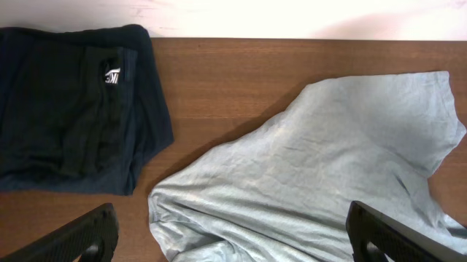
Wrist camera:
Query: How far should I advance the hand so its fingertips are level with the dark navy garment at (x=132, y=121)?
[1] 15.8 cm
[2] 25.5 cm
Result: [2] 25.5 cm
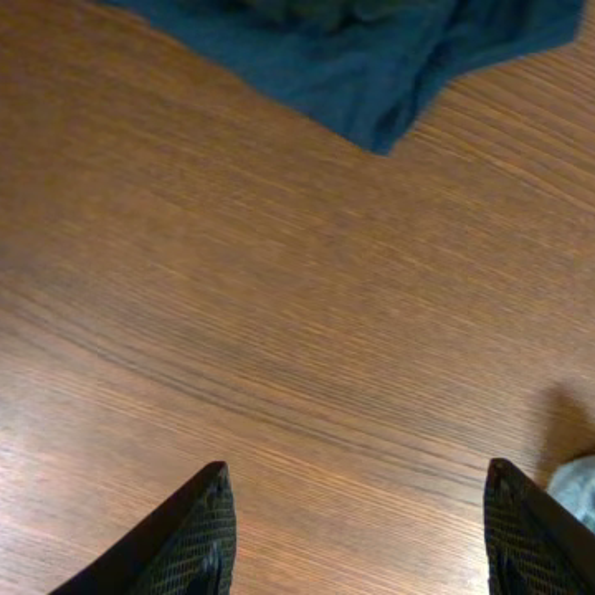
Query: How far should I advance the hand so its fingertips are level with the fabric at (x=356, y=60)?
[1] 62.2 cm
[2] 32.0 cm
[3] 16.5 cm
Result: [3] 16.5 cm
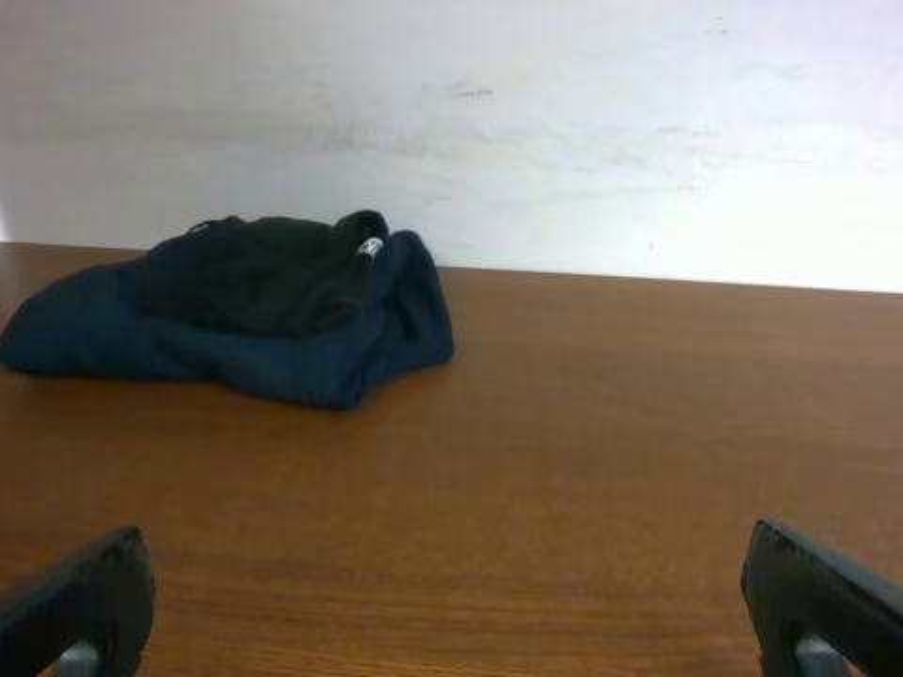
Query: How far should I advance the hand so its fingertips are level with the dark navy garment at (x=78, y=331)?
[1] 30.1 cm
[2] 43.1 cm
[3] 61.8 cm
Result: [1] 30.1 cm
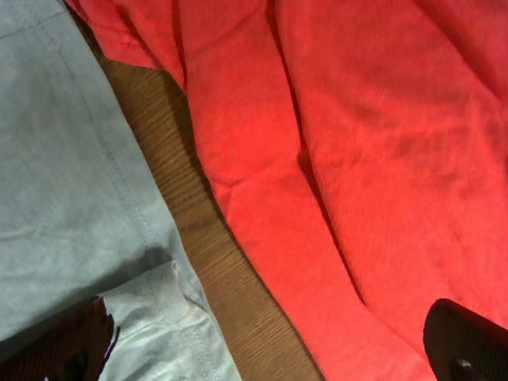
Query: How far should I advance the hand so its fingertips are level with the fabric at (x=54, y=233)?
[1] 2.4 cm
[2] 4.6 cm
[3] 1.3 cm
[4] 8.7 cm
Result: [4] 8.7 cm
